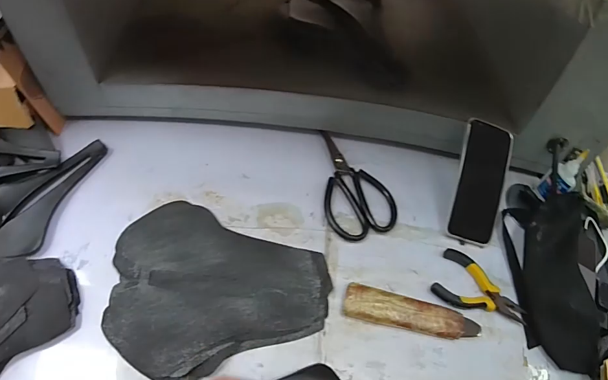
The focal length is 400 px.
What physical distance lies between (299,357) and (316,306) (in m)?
0.062

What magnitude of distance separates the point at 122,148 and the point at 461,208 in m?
0.485

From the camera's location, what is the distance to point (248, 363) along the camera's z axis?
0.413m

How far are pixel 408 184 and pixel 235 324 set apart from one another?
0.313 metres

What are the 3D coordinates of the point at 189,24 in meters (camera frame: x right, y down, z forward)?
(-0.157, -0.253, 0.545)

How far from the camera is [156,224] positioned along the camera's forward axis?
0.483 m

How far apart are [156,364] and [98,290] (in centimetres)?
12.0

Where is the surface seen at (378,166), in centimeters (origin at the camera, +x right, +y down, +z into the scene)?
(10.9, -3.5, 56.9)

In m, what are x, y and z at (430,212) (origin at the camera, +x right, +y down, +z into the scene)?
(0.182, 0.027, 0.549)

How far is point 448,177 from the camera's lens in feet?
1.945

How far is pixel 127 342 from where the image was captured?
15.68 inches

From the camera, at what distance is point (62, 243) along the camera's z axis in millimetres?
454

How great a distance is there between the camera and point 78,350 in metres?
0.384

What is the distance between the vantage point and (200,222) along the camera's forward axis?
494 mm

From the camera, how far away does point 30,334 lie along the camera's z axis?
37.0 cm

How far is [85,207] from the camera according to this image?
1.599 feet

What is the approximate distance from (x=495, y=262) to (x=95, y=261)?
1.794ft
